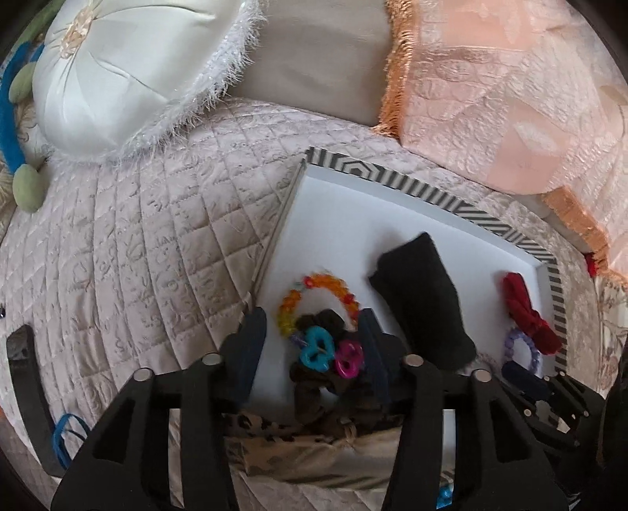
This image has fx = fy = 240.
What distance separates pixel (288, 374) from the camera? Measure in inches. Looks like 5.6 in.
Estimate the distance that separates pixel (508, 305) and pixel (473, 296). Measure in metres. About 0.048 m.
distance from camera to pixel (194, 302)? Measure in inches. That's 6.2 in.
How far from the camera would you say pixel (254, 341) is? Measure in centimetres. Roughly 9.2 cm from the viewpoint.
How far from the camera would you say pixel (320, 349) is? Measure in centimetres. About 12.5 cm from the camera.
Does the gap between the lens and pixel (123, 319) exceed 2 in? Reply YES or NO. YES
